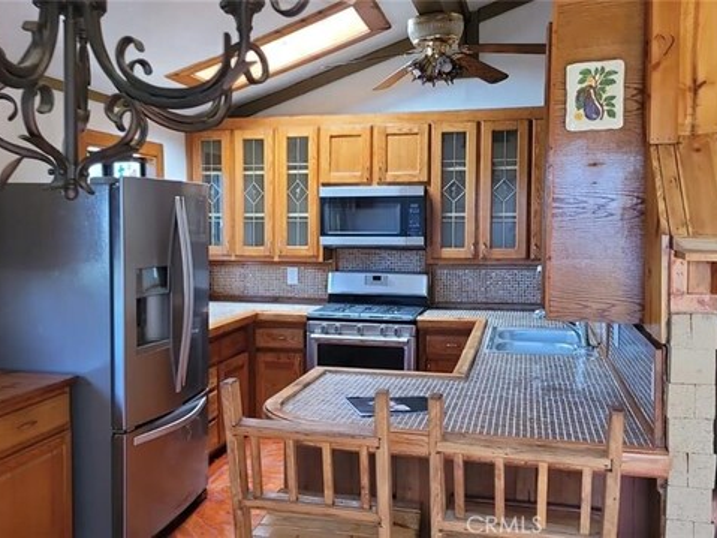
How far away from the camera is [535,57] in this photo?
4.49 metres

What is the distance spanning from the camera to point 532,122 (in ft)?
13.9

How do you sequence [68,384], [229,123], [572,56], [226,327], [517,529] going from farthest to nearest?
[229,123], [226,327], [68,384], [572,56], [517,529]

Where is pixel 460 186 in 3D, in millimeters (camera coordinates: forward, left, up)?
(4378, -679, 552)

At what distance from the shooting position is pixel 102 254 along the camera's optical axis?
2.61 m

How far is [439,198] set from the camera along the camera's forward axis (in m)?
4.39

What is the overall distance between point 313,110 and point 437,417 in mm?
3703

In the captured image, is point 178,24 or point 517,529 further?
point 178,24

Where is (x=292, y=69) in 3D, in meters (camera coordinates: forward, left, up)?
(4.44, 0.46, 1.37)

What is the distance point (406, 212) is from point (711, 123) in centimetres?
266

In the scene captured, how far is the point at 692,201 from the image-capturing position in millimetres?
1618

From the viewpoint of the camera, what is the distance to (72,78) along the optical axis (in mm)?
1122

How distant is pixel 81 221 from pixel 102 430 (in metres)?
0.88

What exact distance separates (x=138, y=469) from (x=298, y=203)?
91.8 inches

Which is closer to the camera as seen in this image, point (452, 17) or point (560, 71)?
point (560, 71)

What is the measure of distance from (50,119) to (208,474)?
206cm

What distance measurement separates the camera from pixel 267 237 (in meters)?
4.60

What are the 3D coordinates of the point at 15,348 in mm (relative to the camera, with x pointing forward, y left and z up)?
(2694, 1467, -340)

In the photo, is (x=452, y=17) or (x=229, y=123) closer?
(x=452, y=17)

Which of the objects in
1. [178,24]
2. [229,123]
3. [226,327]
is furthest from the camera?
[229,123]

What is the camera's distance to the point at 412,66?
117 inches

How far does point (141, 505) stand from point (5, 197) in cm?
144

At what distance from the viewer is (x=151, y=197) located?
2.77 metres
